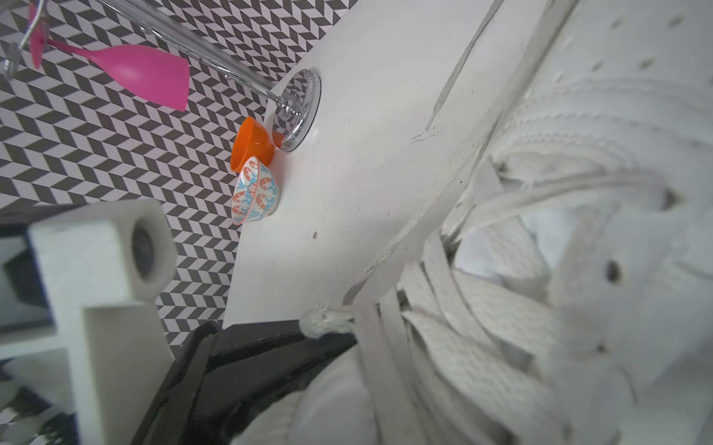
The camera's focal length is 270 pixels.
I need to know if pixel (46, 7) is closer than 39 cm to the camera. Write 1 for yes and 0 for no. 0
Let me know the depth of pixel (166, 200). Tell me briefly. Around 60.8 cm.
Compute the depth of pixel (215, 201) in camera coordinates. Tell me briefly. 66.9 cm or so.
Distance of pixel (456, 108) from the lens? Tell me briefly. 23.7 cm or so.
